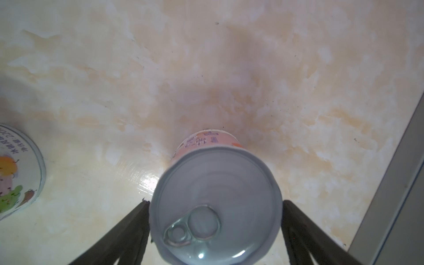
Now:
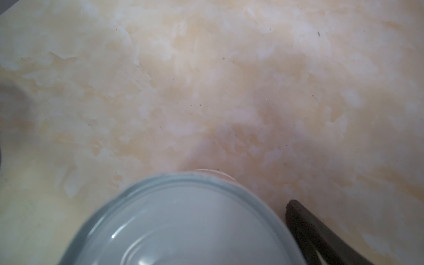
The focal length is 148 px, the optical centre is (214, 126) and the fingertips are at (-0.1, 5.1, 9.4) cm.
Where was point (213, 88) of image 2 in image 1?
[211, 57]
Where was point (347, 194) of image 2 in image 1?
[310, 129]
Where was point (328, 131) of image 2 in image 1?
[303, 85]
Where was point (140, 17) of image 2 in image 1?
out of view
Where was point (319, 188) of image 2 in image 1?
[293, 129]
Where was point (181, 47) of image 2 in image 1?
[172, 12]
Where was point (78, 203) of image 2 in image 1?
[123, 167]
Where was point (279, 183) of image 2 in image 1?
[267, 130]
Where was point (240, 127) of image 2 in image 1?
[238, 91]
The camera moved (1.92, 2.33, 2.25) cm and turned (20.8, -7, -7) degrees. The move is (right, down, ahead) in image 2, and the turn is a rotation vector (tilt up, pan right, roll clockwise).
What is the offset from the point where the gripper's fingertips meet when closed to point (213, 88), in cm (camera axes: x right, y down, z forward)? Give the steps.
In image 1: (211, 57)
Lens distortion: small, but non-square pixels can throw off triangulation
Depth by eye ≈ 12.1 cm
Right of the camera ≈ 0.0 cm
Down from the camera ≈ -2.9 cm
Offset = (right, down, depth) - fingertips = (0.0, -2.9, 12.1) - (-0.1, 5.1, 9.4) = (0.1, -8.0, 2.7) cm
If I closed now, would that point be between the fingertips? no
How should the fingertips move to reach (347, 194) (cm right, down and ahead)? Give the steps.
In image 1: (310, 129)
Lens distortion: small, but non-square pixels can throw off triangulation
Depth by eye ≈ 10.1 cm
Right of the camera ≈ 9.1 cm
Down from the camera ≈ 4.4 cm
Offset = (right, down, depth) - fingertips = (9.1, 4.4, 10.1) - (-0.1, 5.1, 9.4) = (9.2, -0.7, 0.7) cm
If I closed now, would that point be between the fingertips? no
